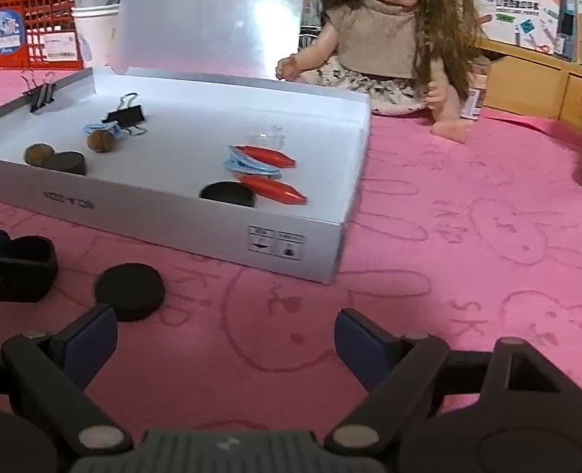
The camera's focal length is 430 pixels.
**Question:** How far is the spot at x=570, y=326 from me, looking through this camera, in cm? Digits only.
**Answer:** 20.3

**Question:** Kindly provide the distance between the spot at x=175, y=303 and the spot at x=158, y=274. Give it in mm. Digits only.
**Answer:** 16

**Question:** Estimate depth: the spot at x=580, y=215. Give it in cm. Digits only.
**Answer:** 30.5

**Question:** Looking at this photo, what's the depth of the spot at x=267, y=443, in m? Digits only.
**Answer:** 0.058

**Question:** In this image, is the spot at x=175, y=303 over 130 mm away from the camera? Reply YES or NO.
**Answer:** YES

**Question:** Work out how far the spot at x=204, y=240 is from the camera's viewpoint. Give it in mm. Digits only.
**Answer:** 216

